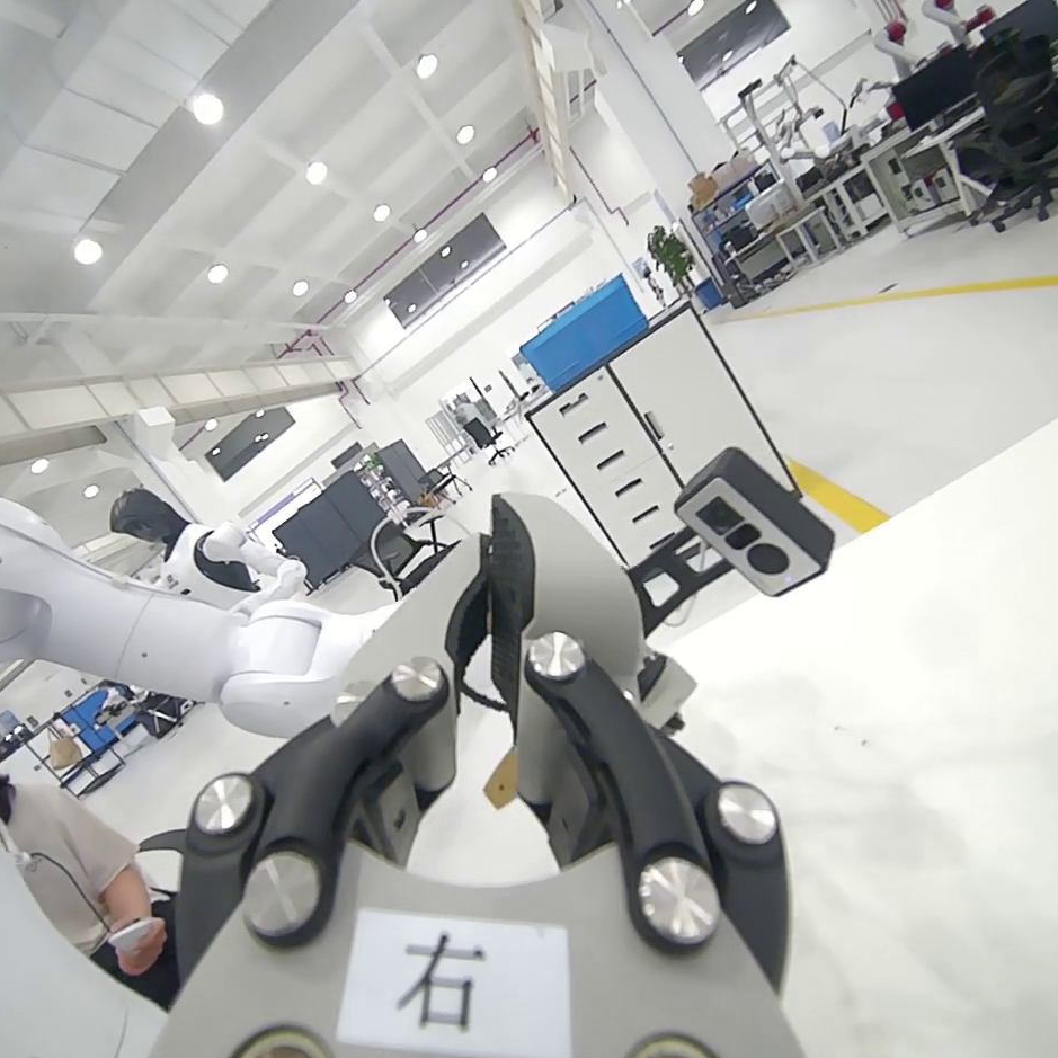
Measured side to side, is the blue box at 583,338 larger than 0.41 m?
no
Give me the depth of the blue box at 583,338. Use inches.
It's 73.1 in away.
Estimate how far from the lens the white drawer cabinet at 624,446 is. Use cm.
Estimated at 212.7 cm.
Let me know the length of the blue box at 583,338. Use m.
close to 0.410 m
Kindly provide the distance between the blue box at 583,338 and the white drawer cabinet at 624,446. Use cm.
Around 48.1 cm, point to point.
